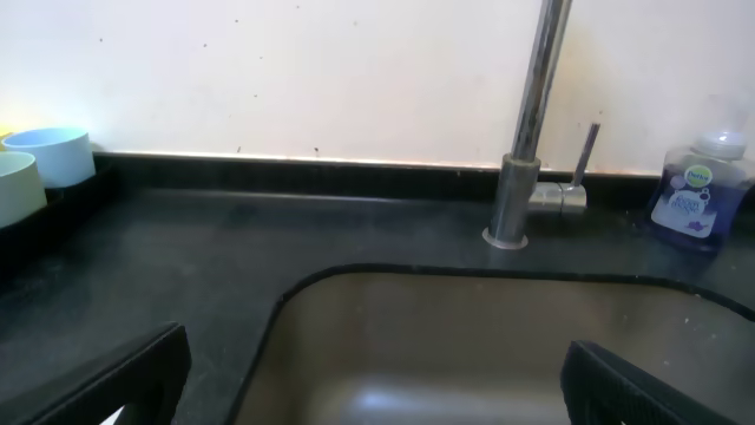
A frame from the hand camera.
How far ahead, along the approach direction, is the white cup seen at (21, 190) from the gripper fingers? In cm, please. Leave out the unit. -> 25.1
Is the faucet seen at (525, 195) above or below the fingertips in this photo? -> above
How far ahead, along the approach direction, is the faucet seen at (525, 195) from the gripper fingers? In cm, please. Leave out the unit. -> 27.7
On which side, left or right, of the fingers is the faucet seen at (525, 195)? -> right
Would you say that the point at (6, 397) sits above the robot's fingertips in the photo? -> no
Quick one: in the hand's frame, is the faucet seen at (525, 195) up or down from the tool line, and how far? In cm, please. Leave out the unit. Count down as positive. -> 8.5
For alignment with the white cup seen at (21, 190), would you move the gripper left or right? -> left
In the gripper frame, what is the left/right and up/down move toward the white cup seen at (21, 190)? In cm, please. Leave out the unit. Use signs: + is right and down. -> [-33.5, 7.2]
